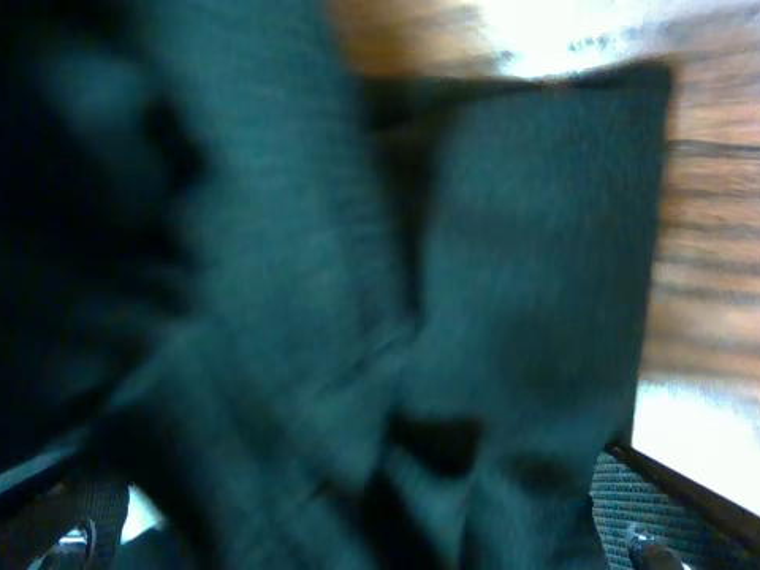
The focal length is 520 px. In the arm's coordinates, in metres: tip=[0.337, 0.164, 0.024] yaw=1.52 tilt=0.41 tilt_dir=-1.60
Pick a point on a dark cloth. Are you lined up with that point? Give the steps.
Dark cloth: at (274, 269)
Where the gripper would land: (416, 373)
Gap right in the image ≈ -0.033 m
Gap up in the image ≈ 0.024 m
Image right, in the arm's axes = (cos(yaw), sin(yaw)) = (cos(1.52), sin(1.52)) = (0.051, 0.999)
Image up, in the arm's axes = (-sin(yaw), cos(yaw)) = (-0.999, 0.051)
Move = gap right × image right + gap up × image up = -0.033 × (0.051, 0.999) + 0.024 × (-0.999, 0.051) = (-0.026, -0.032) m
New position = tip + move = (0.337, 0.164) + (-0.026, -0.032) = (0.311, 0.132) m
Distance to move = √((-0.026)² + (-0.032)²) = 0.041 m
Lined up (within 0.02 m)? 0.041 ≥ 0.02, so no
